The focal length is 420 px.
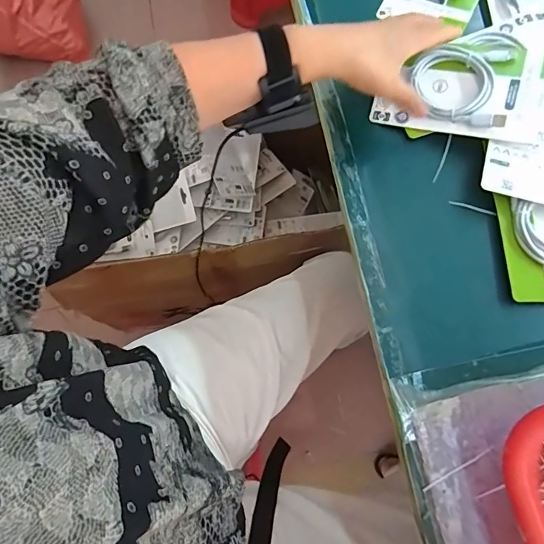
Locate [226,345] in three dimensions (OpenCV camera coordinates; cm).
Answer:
(-6.0, 9.5, 56.5)

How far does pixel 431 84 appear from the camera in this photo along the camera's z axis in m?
0.43

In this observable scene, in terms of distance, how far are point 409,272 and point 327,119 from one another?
7.20 inches

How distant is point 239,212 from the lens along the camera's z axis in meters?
0.85

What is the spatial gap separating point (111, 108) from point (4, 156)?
0.297 ft

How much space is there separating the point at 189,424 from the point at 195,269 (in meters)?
0.36

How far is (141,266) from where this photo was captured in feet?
2.24

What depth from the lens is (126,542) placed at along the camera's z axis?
23.0 cm

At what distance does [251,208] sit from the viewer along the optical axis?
826 mm

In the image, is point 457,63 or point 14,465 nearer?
point 14,465

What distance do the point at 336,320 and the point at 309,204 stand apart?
16.89 inches

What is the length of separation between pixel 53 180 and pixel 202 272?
0.46 metres

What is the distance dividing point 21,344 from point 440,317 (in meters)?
0.33

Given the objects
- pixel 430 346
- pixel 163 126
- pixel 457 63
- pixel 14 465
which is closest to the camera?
pixel 14 465

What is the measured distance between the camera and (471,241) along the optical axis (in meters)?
0.40

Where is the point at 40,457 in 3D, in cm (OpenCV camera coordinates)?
(-10.5, 8.4, 20.0)

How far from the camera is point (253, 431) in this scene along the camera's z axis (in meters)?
0.55

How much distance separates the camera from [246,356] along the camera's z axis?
0.56 meters

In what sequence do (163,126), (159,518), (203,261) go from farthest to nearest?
(203,261) → (163,126) → (159,518)

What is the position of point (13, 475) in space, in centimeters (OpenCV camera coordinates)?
(-10.7, 8.4, 18.4)

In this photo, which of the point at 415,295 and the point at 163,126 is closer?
the point at 163,126

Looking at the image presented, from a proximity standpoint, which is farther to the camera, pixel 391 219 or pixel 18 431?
pixel 391 219

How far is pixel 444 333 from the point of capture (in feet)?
1.27
